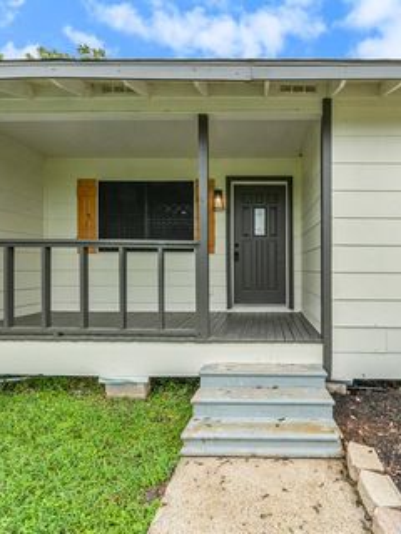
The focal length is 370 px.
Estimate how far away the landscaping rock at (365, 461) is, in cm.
221.9
